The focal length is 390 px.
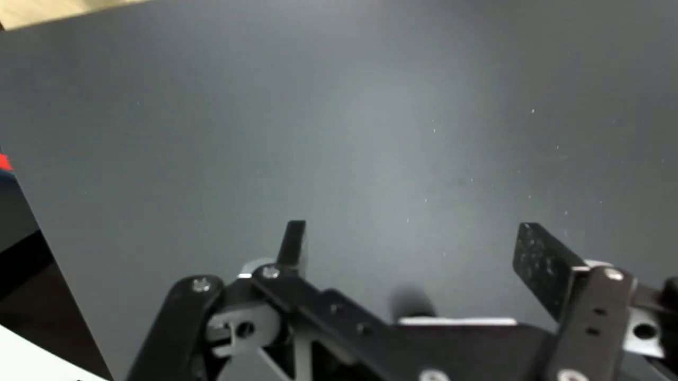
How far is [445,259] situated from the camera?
55.8 centimetres

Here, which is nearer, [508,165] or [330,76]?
[330,76]

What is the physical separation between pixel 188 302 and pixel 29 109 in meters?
0.554

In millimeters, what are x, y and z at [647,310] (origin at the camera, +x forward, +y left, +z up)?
(111, -87, -34)

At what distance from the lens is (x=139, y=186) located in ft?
1.747

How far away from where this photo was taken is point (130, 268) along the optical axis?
58.0cm

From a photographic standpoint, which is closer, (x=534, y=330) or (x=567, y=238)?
(x=534, y=330)

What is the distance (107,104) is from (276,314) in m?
0.498

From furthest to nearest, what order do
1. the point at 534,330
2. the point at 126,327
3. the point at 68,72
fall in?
the point at 126,327
the point at 68,72
the point at 534,330

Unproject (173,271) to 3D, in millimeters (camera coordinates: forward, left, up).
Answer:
(580, 250, -119)

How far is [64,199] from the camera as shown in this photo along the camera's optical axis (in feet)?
1.780

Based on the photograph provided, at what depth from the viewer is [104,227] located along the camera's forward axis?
0.557 metres

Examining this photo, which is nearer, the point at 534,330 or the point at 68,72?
the point at 534,330

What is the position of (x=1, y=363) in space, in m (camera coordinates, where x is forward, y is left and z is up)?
(0.958, 0.835, -0.422)

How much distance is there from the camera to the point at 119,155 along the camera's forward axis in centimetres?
51.7

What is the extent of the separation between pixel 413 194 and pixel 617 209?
274 millimetres

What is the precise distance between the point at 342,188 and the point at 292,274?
1.349ft

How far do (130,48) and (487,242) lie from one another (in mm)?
526

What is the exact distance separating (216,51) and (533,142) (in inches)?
16.11

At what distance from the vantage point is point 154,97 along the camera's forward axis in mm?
489

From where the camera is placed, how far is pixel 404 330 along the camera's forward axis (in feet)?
0.310

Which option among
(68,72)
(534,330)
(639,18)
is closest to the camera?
(534,330)

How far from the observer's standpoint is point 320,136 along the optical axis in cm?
50.1
